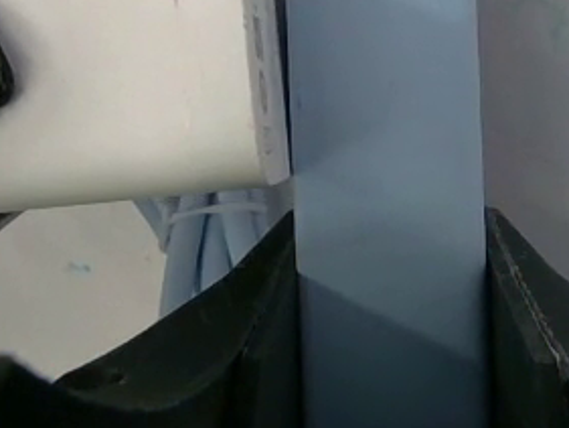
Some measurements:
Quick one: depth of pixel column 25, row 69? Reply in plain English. Pixel column 25, row 69 is at a depth of 9.3cm.
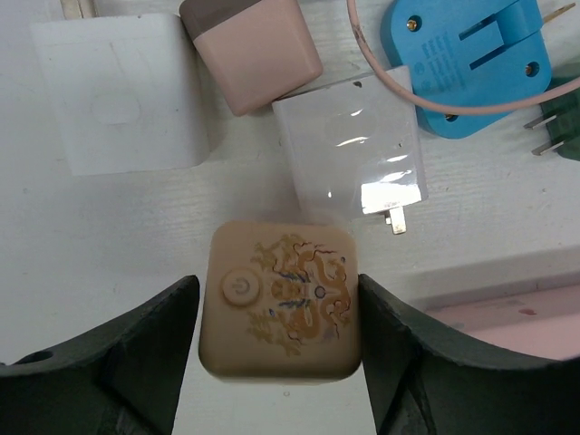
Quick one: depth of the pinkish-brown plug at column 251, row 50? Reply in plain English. The pinkish-brown plug at column 251, row 50 is at a depth of 12.8cm.
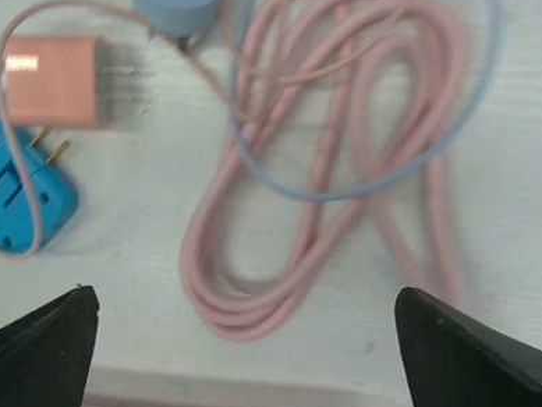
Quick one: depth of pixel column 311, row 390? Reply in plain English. Pixel column 311, row 390 is at a depth of 27.4cm.
